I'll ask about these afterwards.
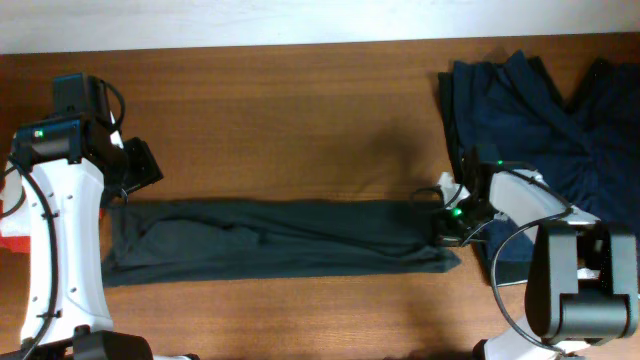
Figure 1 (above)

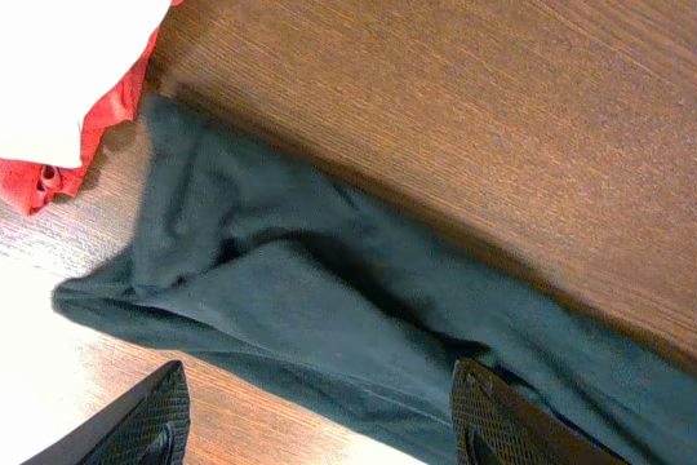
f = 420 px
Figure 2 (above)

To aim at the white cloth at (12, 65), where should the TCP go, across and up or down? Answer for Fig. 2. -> That's 7 in left and 2 in up.
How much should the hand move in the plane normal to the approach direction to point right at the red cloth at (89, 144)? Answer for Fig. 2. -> Translate 6 in left and 0 in up.
